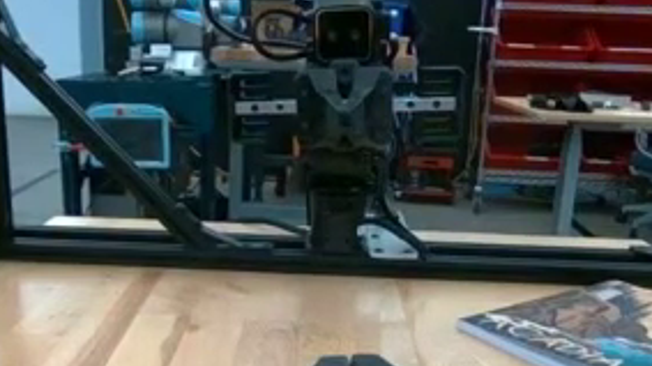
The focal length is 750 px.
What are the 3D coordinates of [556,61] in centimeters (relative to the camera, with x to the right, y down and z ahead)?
(114.9, -60.2, 390.8)

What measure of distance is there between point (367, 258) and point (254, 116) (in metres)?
0.19

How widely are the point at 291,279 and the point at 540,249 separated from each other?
0.916 ft

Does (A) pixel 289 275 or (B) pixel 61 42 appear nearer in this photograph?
(A) pixel 289 275

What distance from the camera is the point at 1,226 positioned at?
2.433ft

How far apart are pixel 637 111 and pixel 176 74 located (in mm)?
1963

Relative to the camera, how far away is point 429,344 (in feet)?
1.94

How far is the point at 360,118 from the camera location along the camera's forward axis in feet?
1.85

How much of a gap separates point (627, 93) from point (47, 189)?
9.675ft

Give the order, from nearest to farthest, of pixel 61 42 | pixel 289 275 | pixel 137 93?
pixel 289 275 → pixel 137 93 → pixel 61 42

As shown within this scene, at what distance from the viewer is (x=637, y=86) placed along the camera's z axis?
12.687 feet

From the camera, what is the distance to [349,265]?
2.446 ft

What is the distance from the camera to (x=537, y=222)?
12.677 feet

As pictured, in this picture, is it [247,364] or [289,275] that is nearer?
[247,364]

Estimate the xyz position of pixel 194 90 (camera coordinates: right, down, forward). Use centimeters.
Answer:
(-48.7, -33.3, 274.9)

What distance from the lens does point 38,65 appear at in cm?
72.4

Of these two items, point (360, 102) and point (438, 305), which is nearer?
point (360, 102)

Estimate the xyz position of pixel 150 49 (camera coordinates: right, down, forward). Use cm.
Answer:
(-69.7, -52.2, 295.9)

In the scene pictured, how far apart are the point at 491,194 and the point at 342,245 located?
368.4 centimetres

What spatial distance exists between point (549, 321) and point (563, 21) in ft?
12.16

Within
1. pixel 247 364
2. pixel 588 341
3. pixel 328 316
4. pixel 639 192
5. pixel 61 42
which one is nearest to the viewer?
pixel 247 364

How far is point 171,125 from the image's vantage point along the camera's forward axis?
8.819ft

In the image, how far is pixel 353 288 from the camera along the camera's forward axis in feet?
2.33
